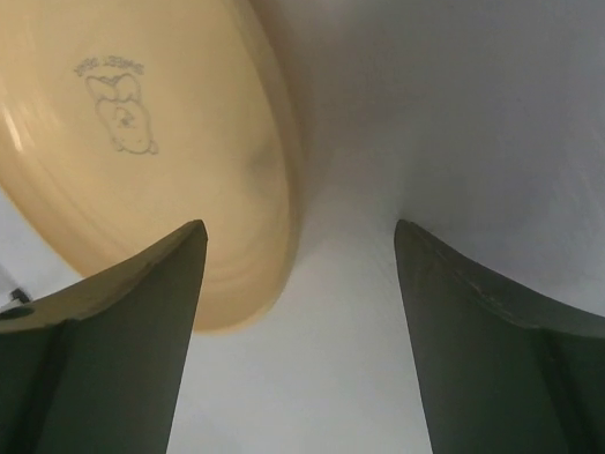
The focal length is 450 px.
Does the TCP fall short of the pale yellow plate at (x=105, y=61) after 2 in along its heading? Reply YES or NO.
=> YES
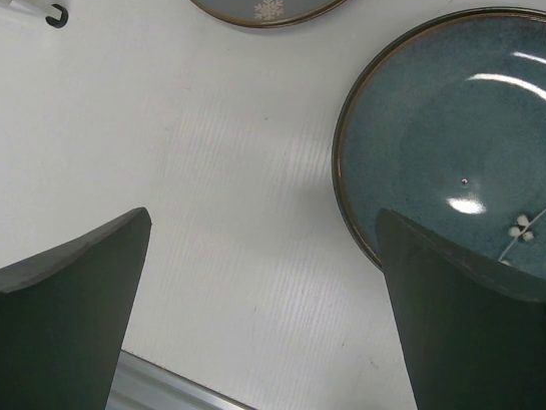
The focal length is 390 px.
Does the TCP fall short of the dark teal plate at (x=458, y=138) after 3 in along its heading? Reply YES or NO.
=> YES
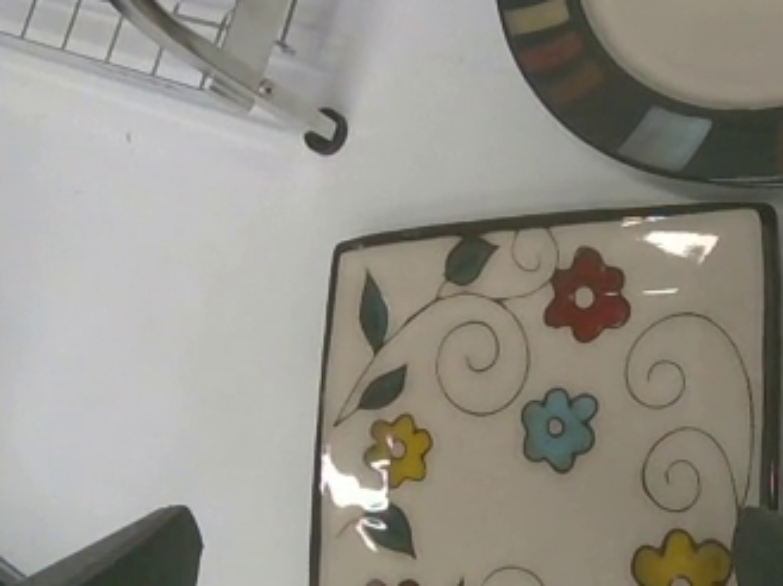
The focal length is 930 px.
Does the TCP fall short of the round plate at (x=774, y=13) after 4 in along its heading? Reply YES or NO.
=> YES
